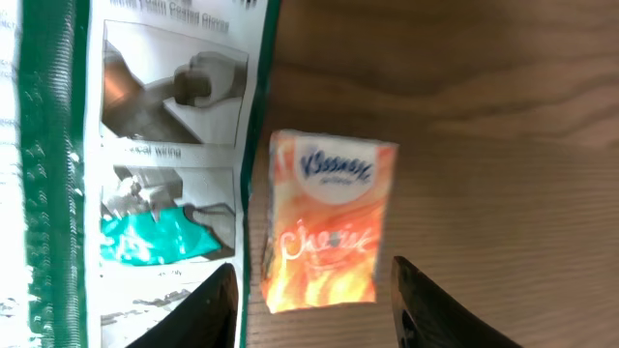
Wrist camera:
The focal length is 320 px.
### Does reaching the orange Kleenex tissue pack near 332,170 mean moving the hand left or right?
right

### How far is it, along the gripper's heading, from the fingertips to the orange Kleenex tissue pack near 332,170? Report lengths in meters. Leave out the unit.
0.041

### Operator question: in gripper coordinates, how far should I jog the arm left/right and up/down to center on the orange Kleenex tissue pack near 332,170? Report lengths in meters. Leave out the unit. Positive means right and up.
0.010, 0.020

